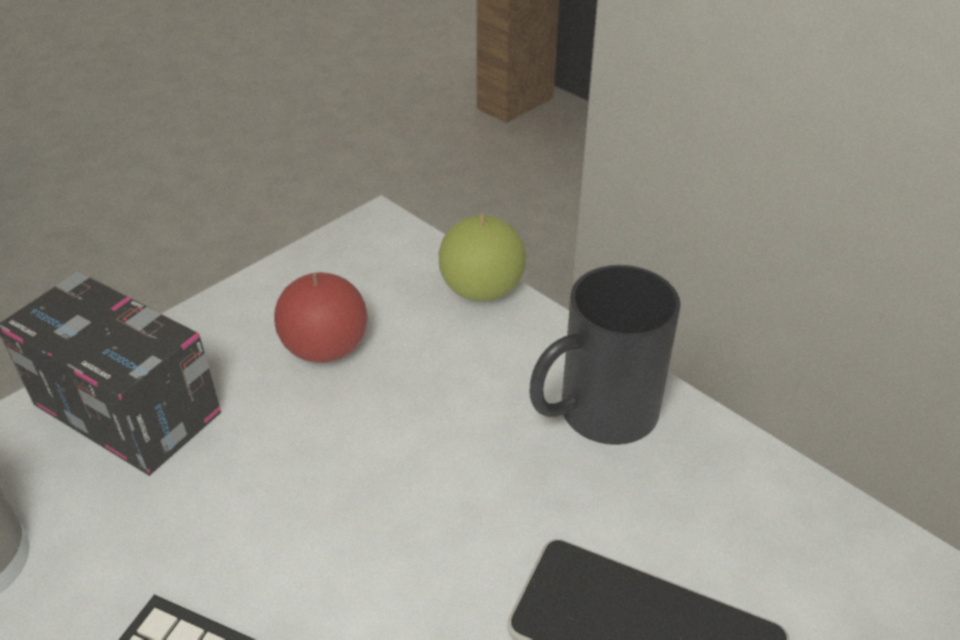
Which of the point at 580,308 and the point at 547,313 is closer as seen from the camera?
the point at 580,308

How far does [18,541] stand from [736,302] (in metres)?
0.790

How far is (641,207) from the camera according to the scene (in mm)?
1120

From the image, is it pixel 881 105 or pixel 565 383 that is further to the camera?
pixel 881 105

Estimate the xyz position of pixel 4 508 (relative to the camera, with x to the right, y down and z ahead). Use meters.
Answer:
(-0.290, 0.115, 0.567)

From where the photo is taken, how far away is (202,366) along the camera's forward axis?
0.647m

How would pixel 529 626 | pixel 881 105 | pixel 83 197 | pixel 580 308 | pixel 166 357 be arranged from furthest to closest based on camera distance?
pixel 83 197 → pixel 881 105 → pixel 580 308 → pixel 166 357 → pixel 529 626

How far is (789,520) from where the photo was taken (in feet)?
2.022

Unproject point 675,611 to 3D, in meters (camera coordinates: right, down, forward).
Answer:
(0.117, 0.175, 0.558)

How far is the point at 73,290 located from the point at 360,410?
0.221m

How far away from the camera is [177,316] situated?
2.510 feet

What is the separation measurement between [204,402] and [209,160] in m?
2.103

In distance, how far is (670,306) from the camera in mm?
632

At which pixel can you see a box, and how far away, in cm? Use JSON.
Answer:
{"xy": [113, 370], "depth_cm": 60.4}

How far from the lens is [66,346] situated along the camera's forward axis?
621 mm

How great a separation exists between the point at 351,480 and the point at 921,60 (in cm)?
59.3

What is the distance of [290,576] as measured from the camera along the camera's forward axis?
58.5 centimetres

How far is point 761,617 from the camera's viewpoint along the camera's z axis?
555mm
